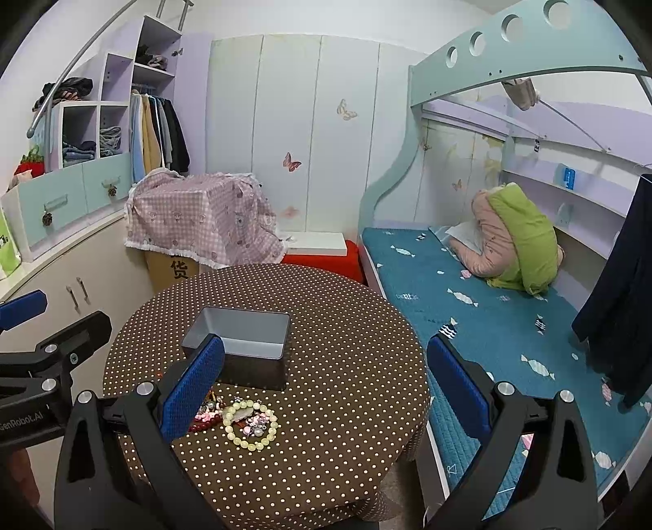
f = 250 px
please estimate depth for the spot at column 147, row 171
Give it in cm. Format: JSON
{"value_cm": 104.3}

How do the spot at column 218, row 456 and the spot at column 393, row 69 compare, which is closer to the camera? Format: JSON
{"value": "spot at column 218, row 456"}

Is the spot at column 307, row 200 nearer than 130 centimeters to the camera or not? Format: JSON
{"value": false}

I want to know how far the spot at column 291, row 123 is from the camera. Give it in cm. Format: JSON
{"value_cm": 147.2}

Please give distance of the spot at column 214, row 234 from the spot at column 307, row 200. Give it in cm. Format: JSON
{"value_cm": 86.8}

